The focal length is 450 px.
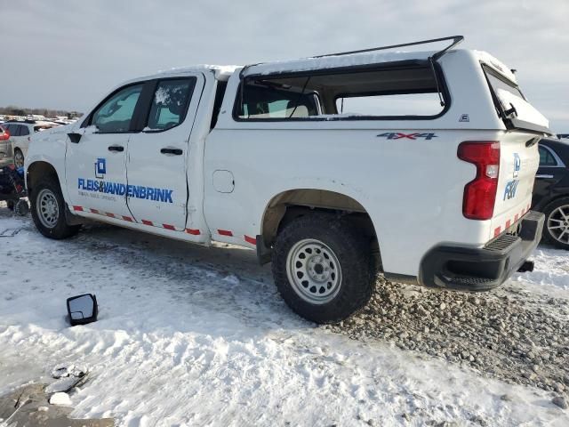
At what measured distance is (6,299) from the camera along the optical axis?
3.99 meters

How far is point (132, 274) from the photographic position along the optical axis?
4746mm

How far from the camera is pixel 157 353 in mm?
3170

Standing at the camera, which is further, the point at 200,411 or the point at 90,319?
the point at 90,319

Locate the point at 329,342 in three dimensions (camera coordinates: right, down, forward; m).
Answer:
(0.34, 0.97, 3.42)

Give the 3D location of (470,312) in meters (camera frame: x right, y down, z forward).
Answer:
(1.66, 0.88, 4.03)

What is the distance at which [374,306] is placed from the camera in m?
4.06

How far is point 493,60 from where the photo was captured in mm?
3451

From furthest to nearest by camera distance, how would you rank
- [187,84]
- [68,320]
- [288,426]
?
[187,84], [68,320], [288,426]

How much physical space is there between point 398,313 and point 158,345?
6.63 ft

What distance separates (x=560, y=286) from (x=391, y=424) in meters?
3.31

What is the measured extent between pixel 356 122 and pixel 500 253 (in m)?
1.31

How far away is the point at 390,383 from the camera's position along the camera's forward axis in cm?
288

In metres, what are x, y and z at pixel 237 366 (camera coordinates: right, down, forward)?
(-0.31, 1.02, 3.04)

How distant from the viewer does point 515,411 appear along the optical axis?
8.63 feet

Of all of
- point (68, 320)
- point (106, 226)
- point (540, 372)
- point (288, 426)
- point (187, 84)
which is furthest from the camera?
point (106, 226)

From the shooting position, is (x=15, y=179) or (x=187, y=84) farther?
(x=15, y=179)

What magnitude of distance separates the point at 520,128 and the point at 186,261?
371 cm

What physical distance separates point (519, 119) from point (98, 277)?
402cm

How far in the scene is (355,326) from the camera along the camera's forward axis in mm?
3678

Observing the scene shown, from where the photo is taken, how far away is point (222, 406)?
8.59 ft

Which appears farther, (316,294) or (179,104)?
(179,104)

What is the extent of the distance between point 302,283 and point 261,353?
756 mm
